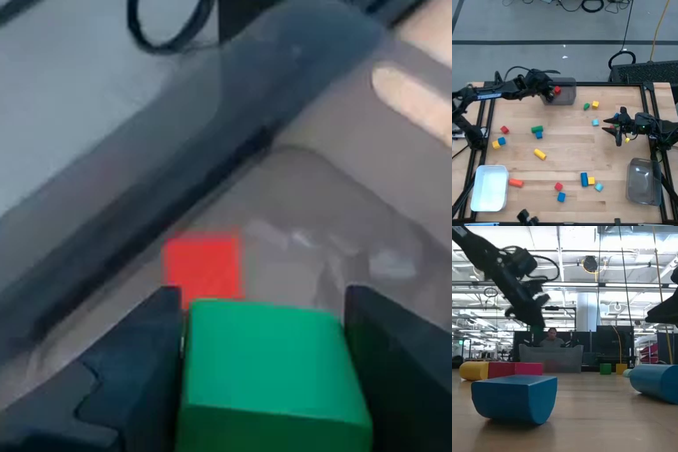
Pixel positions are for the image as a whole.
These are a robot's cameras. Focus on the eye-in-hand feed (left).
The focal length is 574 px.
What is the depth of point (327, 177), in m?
0.28
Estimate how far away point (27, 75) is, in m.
1.43
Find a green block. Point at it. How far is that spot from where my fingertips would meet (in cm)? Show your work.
Where the fingertips would meet: pixel (260, 323), depth ≈ 11.0 cm
Green block: pixel (267, 403), depth ≈ 8.0 cm
Ahead = object depth - fingertip depth = 8.0 - 11.0 = -3.0 cm
Right of the fingertips ≈ -0.2 cm
Down from the fingertips ≈ 0.6 cm
Straight-line distance = √(ahead² + right² + down²) = √((-3.0)² + (-0.2)² + 0.6²) = 3.1 cm
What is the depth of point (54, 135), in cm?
133.3
